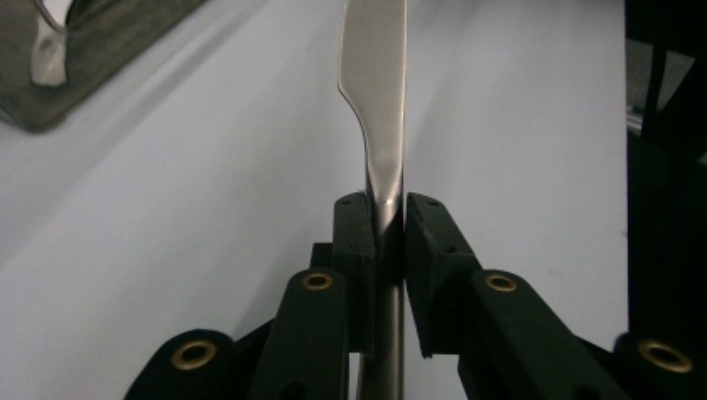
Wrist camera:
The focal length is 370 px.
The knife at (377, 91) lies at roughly 10.1 cm from the camera.
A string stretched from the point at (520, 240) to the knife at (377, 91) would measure 10.3 cm.
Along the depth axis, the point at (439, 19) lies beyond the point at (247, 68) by 4.0 cm.
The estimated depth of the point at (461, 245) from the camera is 7.8 cm.
